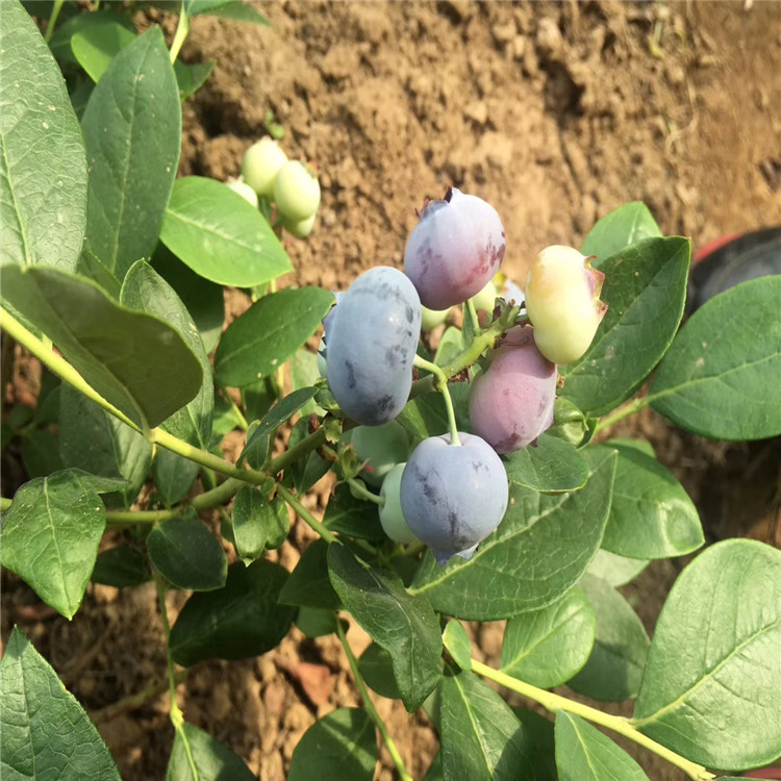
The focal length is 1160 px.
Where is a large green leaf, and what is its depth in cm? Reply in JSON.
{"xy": [131, 152], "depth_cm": 17.2}
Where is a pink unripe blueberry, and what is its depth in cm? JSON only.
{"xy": [513, 394], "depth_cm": 13.0}
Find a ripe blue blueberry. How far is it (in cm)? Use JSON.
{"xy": [374, 345], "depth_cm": 11.8}
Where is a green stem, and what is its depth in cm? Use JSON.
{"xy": [445, 394], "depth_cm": 12.8}
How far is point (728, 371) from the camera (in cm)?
18.4
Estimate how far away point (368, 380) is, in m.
0.12
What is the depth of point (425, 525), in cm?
13.0
